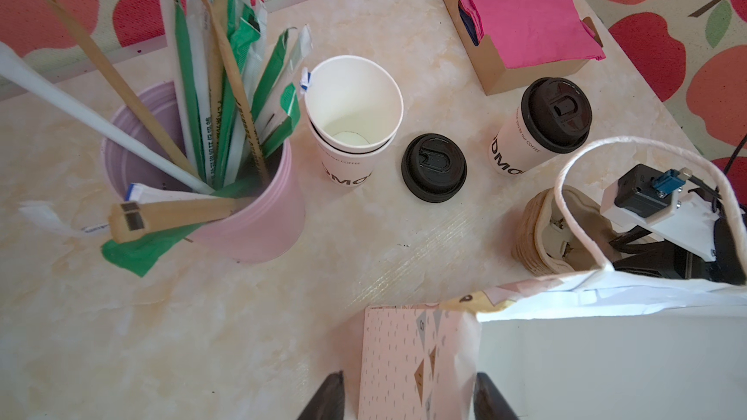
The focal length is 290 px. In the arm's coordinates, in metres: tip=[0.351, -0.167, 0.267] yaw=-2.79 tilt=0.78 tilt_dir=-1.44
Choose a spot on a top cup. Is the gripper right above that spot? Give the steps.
Top cup: at (352, 98)
Where the gripper would land: (357, 334)
Gap right in the image ≈ -0.021 m
Gap up in the image ≈ 0.224 m
Image right, in the arm's axes = (cos(yaw), sin(yaw)) = (cos(-2.79), sin(-2.79)) = (-0.939, -0.344)
Image up, in the arm's axes = (-sin(yaw), cos(yaw)) = (0.344, -0.939)
Move = gap right × image right + gap up × image up = -0.021 × (-0.939, -0.344) + 0.224 × (0.344, -0.939) = (0.097, -0.203) m
Goal = tip + move = (0.351, -0.167) + (0.097, -0.203) = (0.448, -0.370) m
Distance to move = √(0.097² + (-0.203)²) = 0.225 m
Lined up (within 0.02 m)? 0.225 ≥ 0.02, so no
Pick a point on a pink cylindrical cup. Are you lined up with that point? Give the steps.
Pink cylindrical cup: at (260, 223)
Where the gripper would land: (357, 334)
Gap right in the image ≈ -0.084 m
Gap up in the image ≈ 0.083 m
Image right, in the arm's axes = (cos(yaw), sin(yaw)) = (cos(-2.79), sin(-2.79)) = (-0.939, -0.344)
Image up, in the arm's axes = (-sin(yaw), cos(yaw)) = (0.344, -0.939)
Move = gap right × image right + gap up × image up = -0.084 × (-0.939, -0.344) + 0.083 × (0.344, -0.939) = (0.107, -0.049) m
Goal = tip + move = (0.351, -0.167) + (0.107, -0.049) = (0.458, -0.216) m
Distance to move = √(0.107² + (-0.049)²) = 0.118 m
Lined up (within 0.02 m)? 0.118 ≥ 0.02, so no
